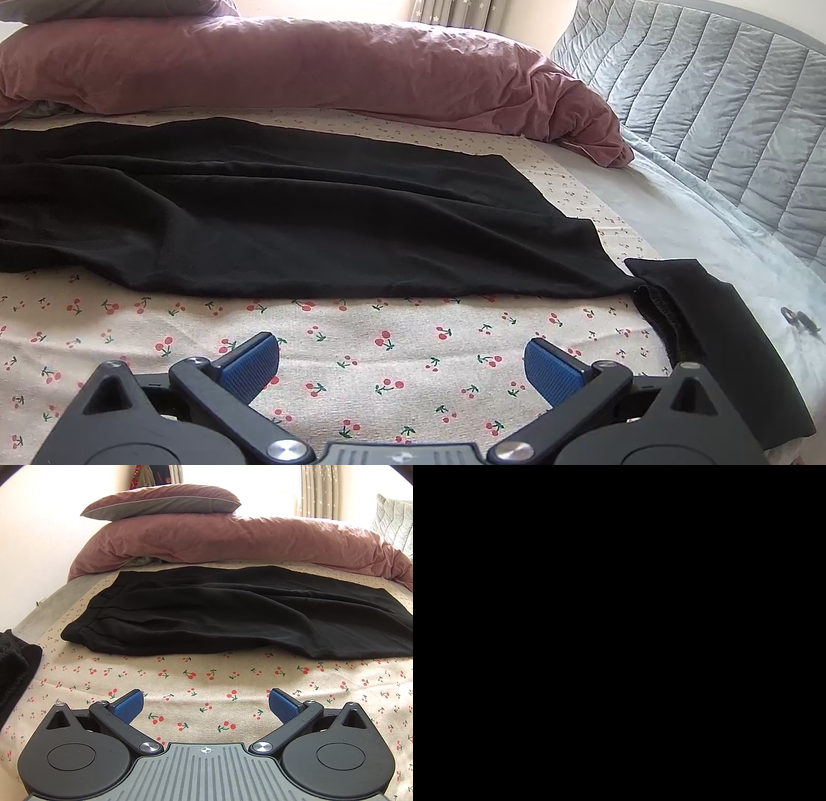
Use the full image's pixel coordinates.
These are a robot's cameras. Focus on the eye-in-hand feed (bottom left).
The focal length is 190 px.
How much is the distance from the mauve duvet located at 232,540 to the pillow located at 160,501? Answer in a sentence. Answer: Between the mauve duvet located at 232,540 and the pillow located at 160,501, the distance is 34.0cm.
Could you estimate how far the mauve duvet located at 232,540 is from the camera? Answer in a sentence. Answer: The estimated depth of the mauve duvet located at 232,540 from the camera is 56.7cm.
Guess how far the cherry-print bed sheet located at 207,677 is from the lens. Answer in a sentence. Answer: The cherry-print bed sheet located at 207,677 sits 25.1cm from the camera.
